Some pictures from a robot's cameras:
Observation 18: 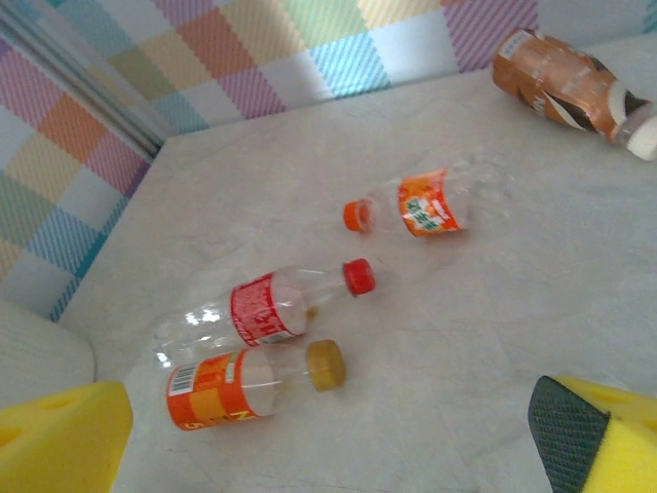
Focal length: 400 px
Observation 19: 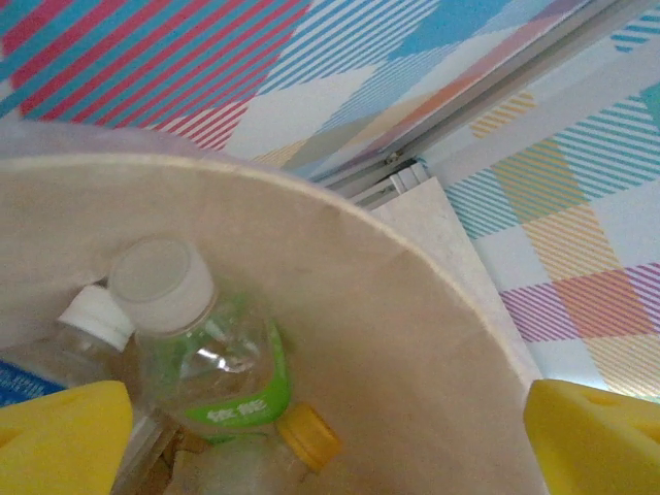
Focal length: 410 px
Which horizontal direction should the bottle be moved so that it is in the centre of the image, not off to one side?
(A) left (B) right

B

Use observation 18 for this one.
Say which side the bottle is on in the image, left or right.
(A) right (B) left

A

